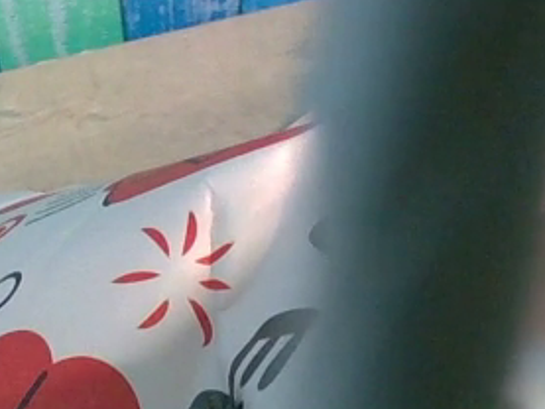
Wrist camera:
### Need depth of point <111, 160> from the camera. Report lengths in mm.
about 466 mm

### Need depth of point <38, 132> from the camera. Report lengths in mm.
about 480 mm

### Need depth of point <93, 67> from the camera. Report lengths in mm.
about 530 mm

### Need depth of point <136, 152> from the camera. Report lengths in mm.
about 472 mm

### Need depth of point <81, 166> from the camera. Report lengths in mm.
about 462 mm

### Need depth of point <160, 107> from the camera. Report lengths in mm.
about 502 mm

